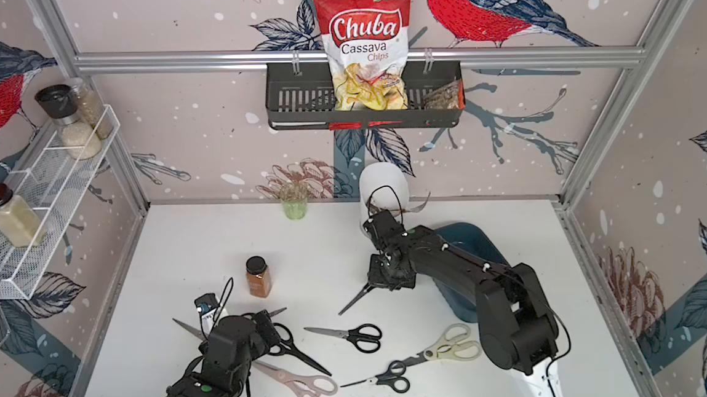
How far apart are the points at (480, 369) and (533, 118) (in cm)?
63.6
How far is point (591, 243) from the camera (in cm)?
118.0
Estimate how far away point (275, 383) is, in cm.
90.4
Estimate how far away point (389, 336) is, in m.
0.97
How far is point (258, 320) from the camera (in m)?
0.80
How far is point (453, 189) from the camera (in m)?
1.25
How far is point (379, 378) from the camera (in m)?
0.90
